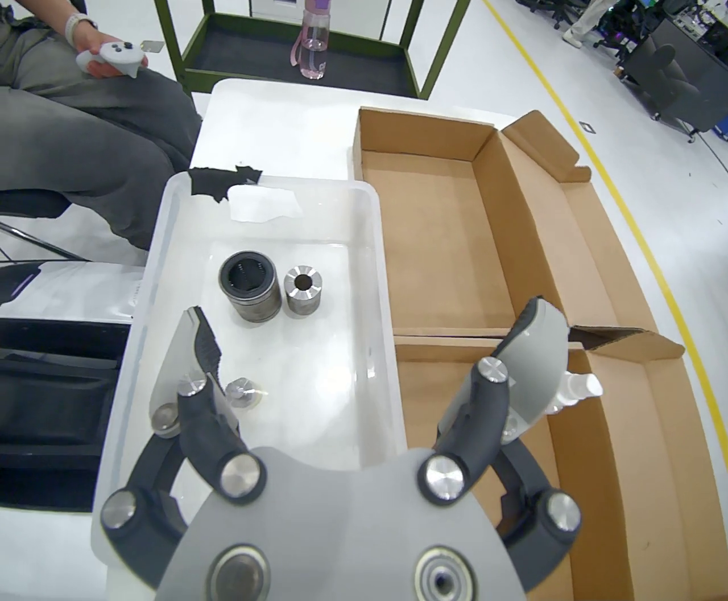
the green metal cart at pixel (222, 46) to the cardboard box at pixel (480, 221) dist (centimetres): 95.3
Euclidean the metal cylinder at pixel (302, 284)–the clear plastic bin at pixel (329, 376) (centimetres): 10.3
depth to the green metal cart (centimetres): 78.5
